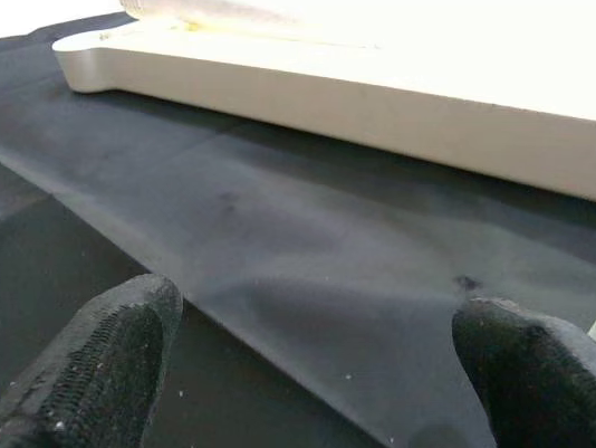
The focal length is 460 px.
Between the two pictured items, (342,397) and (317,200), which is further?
(317,200)

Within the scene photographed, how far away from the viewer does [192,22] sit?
0.34 metres

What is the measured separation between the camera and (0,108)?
352mm

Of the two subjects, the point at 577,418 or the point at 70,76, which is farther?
the point at 70,76

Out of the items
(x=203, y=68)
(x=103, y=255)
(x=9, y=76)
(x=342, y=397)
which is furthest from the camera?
(x=9, y=76)

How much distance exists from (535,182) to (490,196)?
0.058ft

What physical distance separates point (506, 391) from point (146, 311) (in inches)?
2.66

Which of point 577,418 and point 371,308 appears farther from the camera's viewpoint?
point 371,308

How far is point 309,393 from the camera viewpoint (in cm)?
12.8

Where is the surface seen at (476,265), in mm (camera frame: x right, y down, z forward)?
(62, 15, 159)

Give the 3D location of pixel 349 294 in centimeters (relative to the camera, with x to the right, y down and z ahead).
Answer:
(1.7, 2.4, 15.1)

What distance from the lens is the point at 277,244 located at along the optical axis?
0.595 ft

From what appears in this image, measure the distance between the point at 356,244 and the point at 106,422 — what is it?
4.81 inches

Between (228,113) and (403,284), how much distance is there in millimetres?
172

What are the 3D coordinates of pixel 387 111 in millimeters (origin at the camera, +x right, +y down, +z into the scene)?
(40, -50, 203)

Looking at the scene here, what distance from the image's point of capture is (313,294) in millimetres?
154

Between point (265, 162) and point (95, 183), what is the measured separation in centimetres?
9.1

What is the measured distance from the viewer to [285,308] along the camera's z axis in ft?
0.50

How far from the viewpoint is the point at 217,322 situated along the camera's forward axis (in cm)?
15.2

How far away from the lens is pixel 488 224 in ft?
0.58

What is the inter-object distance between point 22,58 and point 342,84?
41.7 cm

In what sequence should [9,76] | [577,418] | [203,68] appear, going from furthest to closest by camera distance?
[9,76], [203,68], [577,418]

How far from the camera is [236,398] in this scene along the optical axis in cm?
12.9
